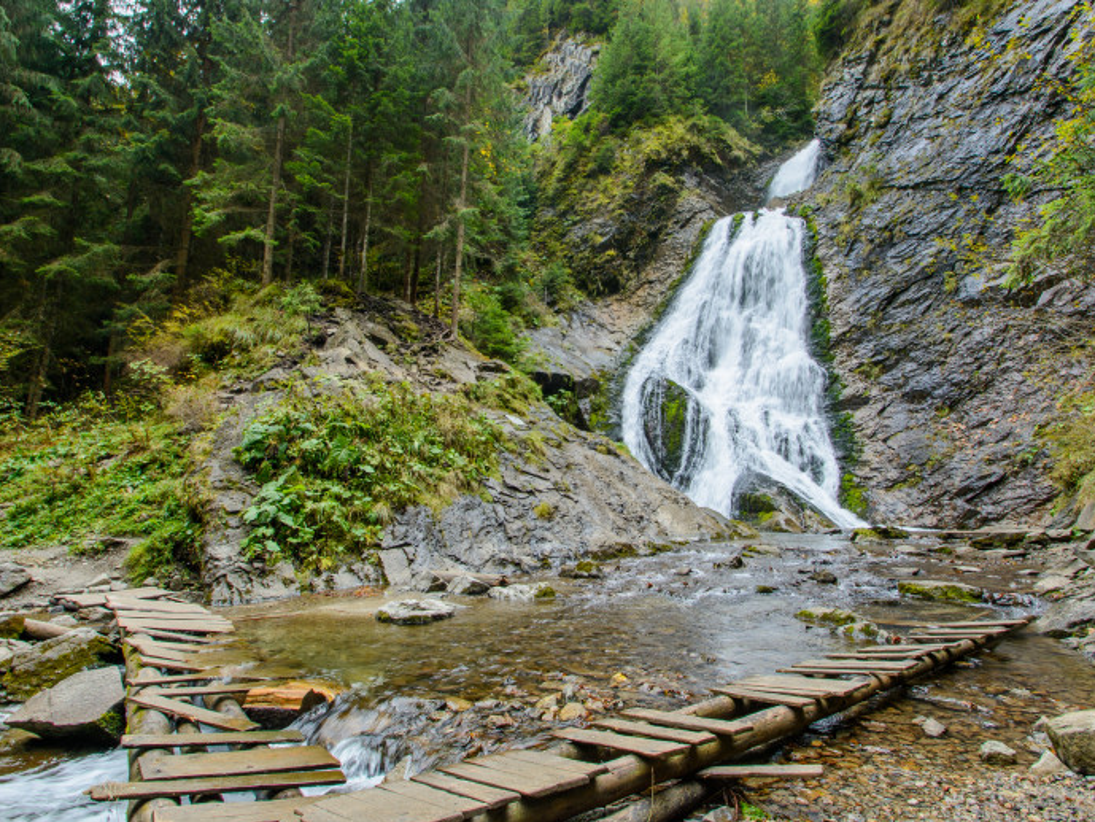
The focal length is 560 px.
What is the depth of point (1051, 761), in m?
3.010
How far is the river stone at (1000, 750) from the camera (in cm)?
321.3
